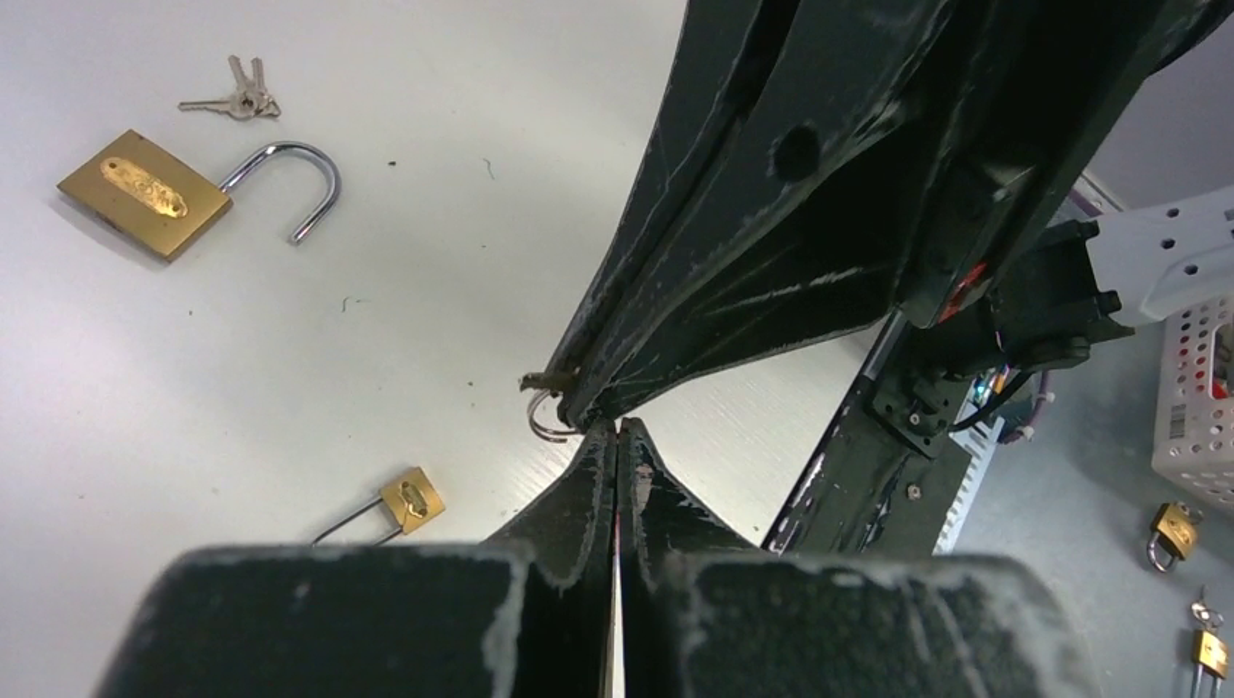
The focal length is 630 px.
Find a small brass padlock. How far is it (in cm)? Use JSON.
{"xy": [1176, 537], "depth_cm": 52.8}
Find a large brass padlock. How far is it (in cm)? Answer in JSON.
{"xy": [134, 185], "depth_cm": 34.9}
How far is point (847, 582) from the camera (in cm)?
3.3
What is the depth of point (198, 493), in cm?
33.3
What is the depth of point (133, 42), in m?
0.386
